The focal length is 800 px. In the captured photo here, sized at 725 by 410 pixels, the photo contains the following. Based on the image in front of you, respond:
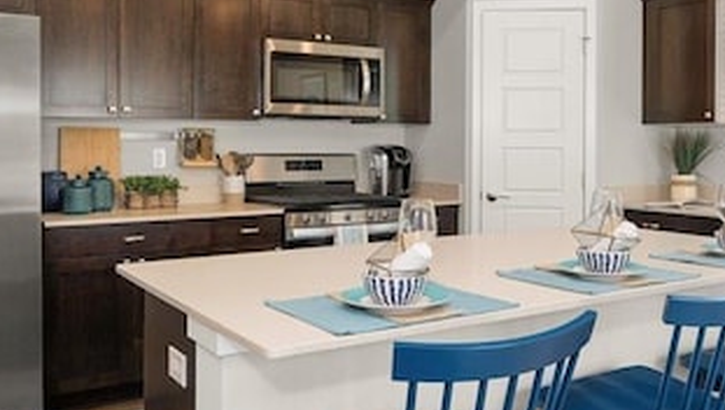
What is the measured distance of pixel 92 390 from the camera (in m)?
4.02

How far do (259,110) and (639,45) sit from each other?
2.35m

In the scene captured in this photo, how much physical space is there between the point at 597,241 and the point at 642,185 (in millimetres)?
2871

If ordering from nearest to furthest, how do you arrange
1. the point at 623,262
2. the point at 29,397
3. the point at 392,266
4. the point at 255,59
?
the point at 392,266, the point at 623,262, the point at 29,397, the point at 255,59

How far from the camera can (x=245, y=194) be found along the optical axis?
487 centimetres

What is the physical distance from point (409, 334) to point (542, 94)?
3.36 meters

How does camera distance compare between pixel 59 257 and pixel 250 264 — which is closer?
pixel 250 264

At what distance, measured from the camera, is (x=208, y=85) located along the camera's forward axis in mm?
4470

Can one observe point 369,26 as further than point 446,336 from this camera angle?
Yes

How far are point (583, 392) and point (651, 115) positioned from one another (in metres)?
3.07

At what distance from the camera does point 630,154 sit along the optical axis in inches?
188

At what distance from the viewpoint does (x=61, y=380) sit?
3.87 meters

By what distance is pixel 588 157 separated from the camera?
4665 mm

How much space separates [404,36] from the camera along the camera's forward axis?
5110 mm

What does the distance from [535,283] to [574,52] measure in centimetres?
288

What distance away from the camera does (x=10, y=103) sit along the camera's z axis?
134 inches

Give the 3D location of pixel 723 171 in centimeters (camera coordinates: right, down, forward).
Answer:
(222, -21, 474)

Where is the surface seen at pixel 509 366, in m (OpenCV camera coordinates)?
(0.27, 0.29, 1.44)

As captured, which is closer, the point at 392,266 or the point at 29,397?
the point at 392,266

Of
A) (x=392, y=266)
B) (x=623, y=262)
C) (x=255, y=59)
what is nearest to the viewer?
(x=392, y=266)

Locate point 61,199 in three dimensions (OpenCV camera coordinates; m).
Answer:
(-1.52, -0.04, 4.21)

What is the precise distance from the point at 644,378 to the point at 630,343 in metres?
0.23

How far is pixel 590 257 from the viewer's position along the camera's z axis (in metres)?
2.18
